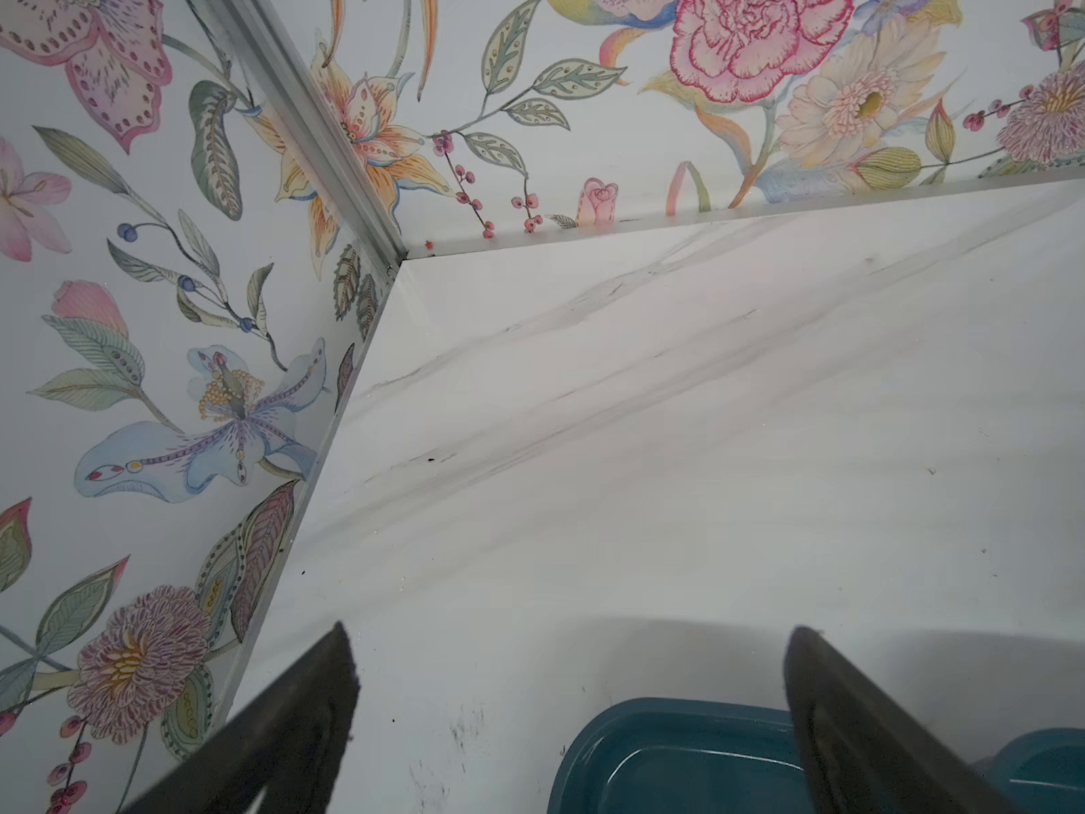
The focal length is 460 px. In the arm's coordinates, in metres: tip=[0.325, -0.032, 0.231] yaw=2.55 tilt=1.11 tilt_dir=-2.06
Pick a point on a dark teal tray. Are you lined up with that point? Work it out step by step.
Dark teal tray: pixel (665, 756)
Going straight down, the gripper lands at: (628, 713)
Gap right in the picture ≈ 0.014 m
Gap up in the picture ≈ -0.016 m
Picture right, in the arm's axes = (cos(yaw), sin(yaw)) = (cos(2.55), sin(2.55)) = (-0.830, 0.558)
Picture up, in the arm's axes = (-sin(yaw), cos(yaw)) = (-0.558, -0.830)
Move = gap right × picture right + gap up × picture up = 0.014 × (-0.830, 0.558) + (-0.016) × (-0.558, -0.830) = (-0.003, 0.021) m
New position = tip + move = (0.325, -0.032) + (-0.003, 0.021) = (0.322, -0.011) m
Length of the move = √((-0.003)² + 0.021²) = 0.021 m
Lined up (within 0.02 m)? 0.021 ≥ 0.02, so no
